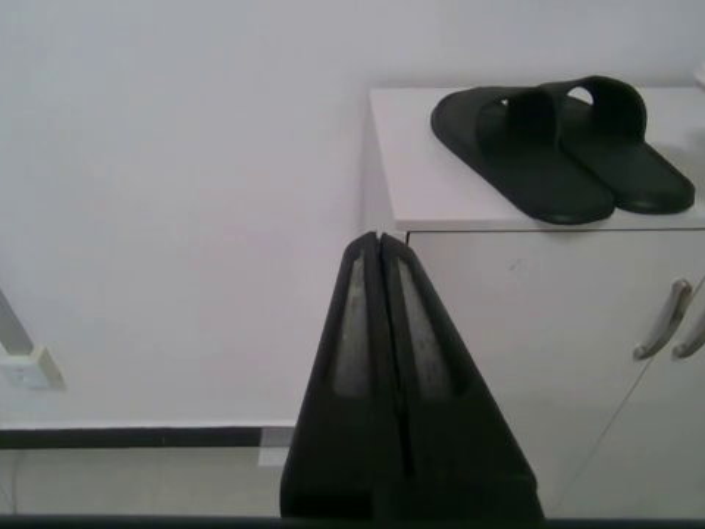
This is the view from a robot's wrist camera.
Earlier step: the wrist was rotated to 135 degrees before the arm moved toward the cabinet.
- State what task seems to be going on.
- The task isn't clear, but the gripper may be about to handle the slippers on the cabinet.
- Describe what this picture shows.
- A black two-fingered gripper points toward a white wall and a white cabinet with metal handles, on top of which sits a pair of dark slide slippers.
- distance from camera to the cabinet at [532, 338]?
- approx. 35.2 centimetres
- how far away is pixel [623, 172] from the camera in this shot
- approx. 31.0 centimetres
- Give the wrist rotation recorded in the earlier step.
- 135 degrees
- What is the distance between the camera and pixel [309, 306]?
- approx. 64.5 centimetres
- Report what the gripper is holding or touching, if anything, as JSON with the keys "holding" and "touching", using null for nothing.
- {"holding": null, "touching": null}
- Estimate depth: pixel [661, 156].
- approx. 32.9 centimetres
